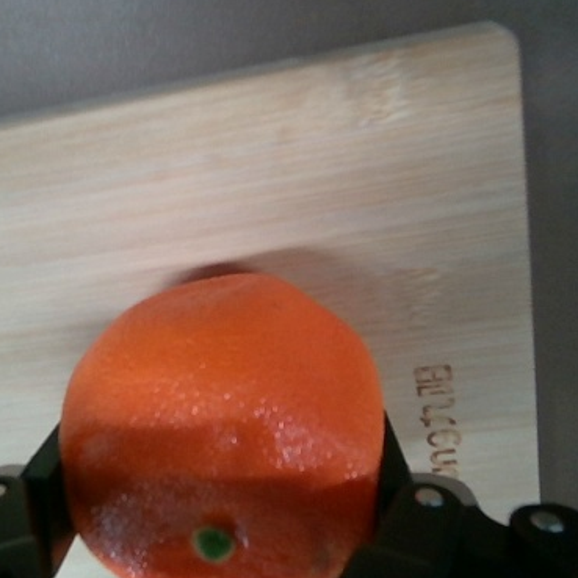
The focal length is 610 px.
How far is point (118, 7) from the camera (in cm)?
14.8
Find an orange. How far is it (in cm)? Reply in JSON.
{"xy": [221, 425], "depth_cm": 11.4}
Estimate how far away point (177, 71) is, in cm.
15.3
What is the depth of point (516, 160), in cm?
14.3
